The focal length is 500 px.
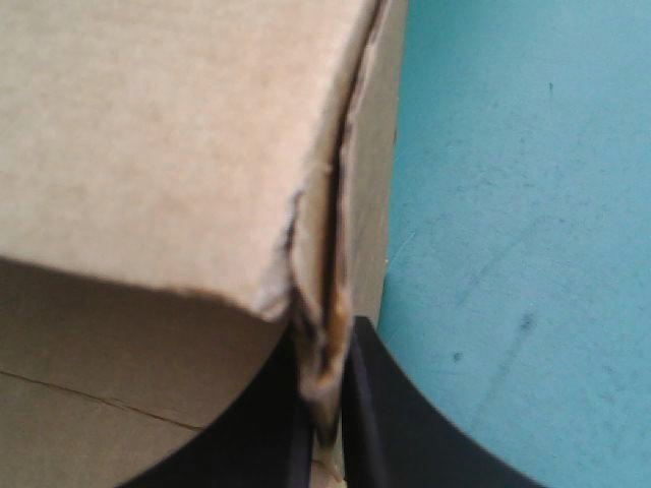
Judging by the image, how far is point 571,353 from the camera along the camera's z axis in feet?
0.788

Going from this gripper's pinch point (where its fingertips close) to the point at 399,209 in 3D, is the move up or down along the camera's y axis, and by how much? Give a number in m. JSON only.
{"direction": "up", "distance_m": 0.038}

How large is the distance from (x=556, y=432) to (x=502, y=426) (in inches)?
0.91

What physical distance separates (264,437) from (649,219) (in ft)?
0.855

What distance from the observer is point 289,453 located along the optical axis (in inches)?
2.62

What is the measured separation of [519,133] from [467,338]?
12.4 cm

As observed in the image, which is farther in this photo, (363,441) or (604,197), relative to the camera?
(604,197)

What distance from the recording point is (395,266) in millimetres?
271

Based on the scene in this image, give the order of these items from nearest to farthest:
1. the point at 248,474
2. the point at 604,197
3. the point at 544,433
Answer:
the point at 248,474, the point at 544,433, the point at 604,197

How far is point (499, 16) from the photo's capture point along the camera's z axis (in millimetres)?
331

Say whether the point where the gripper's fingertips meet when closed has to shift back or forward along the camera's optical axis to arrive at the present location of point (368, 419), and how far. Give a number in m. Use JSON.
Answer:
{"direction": "back", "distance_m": 0.045}

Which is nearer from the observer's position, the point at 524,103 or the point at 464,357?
the point at 464,357

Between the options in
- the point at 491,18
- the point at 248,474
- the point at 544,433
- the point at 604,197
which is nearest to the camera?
the point at 248,474

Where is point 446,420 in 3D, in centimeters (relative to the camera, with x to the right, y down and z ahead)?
(1.8, 3.0, 7.7)

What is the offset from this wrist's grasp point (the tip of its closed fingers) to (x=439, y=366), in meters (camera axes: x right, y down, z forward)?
(0.055, 0.039, 0.124)

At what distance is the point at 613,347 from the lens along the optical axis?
0.238 meters

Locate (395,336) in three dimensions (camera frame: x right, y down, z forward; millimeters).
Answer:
(36, 59, 256)

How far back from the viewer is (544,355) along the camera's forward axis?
0.242m

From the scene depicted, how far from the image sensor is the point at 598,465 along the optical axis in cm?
22.0

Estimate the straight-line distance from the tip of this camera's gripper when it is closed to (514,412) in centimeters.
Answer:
15.1

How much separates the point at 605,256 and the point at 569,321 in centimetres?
4.0

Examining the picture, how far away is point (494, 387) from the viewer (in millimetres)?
239

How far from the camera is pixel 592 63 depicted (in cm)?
30.5

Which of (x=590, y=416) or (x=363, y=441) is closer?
(x=363, y=441)

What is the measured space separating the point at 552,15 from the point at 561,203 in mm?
134

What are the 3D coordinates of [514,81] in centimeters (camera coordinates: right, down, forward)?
(11.6, -8.5, 30.8)
